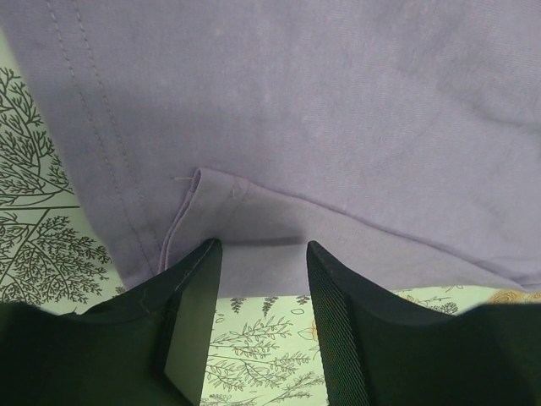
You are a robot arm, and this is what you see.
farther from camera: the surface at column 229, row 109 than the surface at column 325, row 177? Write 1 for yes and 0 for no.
0
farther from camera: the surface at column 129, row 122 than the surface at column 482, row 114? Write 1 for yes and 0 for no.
0
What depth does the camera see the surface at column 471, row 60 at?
In this image, the depth of the surface at column 471, row 60 is roughly 0.126m.
